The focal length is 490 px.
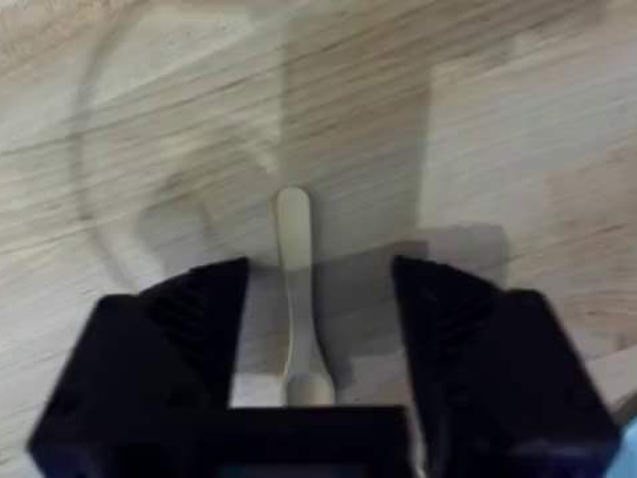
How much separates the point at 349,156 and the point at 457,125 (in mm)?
44

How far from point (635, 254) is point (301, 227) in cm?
14.1

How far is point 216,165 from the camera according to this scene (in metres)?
0.197

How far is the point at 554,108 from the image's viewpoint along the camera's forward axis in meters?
0.190

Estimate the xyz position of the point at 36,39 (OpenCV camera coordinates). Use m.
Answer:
(-0.109, -0.077, 0.185)

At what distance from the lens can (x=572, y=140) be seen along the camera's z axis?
0.193m

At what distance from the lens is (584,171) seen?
196 millimetres

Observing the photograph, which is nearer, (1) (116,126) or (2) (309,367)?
(1) (116,126)

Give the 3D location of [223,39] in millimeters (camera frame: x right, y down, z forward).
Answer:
(-36, -77, 185)

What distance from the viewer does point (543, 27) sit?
18.2cm

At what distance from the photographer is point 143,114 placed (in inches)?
7.57

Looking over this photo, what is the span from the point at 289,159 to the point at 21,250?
122mm

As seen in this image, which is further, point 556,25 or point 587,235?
point 587,235

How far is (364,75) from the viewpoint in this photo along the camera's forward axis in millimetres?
187

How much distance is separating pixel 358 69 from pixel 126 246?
0.121 m

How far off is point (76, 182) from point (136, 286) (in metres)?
0.050

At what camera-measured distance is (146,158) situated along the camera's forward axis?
197 mm

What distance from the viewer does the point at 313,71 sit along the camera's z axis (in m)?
0.187

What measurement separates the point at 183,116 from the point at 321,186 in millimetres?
62

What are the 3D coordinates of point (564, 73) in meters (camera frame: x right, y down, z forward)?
(0.095, -0.064, 0.187)
